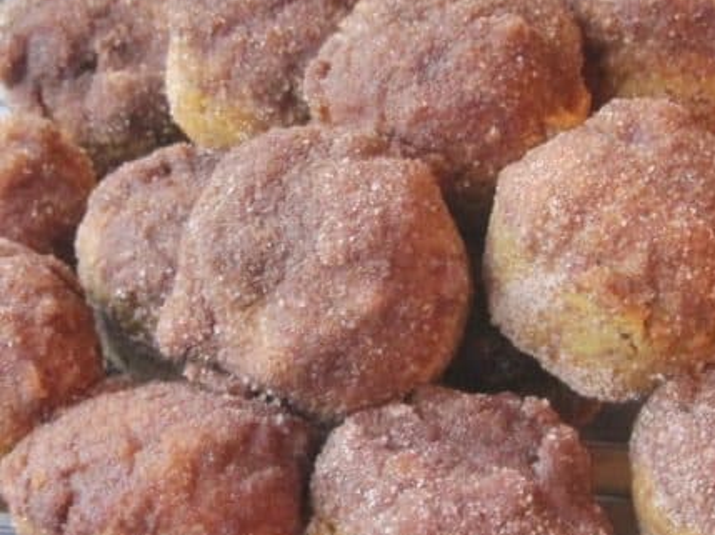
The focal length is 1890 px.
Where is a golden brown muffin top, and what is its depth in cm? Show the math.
Position in the image: (317, 272)
Opposite edges: (177, 262), (467, 282)
Size in pixels = sqrt((467 - 177)^2 + (282 - 262)^2) = 291 px
Real size ≈ 4.4 cm
Depth = focal length * real size / size in pixels = 1890 * 4.4 / 291 = 28.6 cm
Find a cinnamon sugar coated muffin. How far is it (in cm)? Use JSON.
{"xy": [634, 249], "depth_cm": 28.0}
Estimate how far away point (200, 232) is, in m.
0.288
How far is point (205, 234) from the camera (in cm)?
28.7
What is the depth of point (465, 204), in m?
0.306
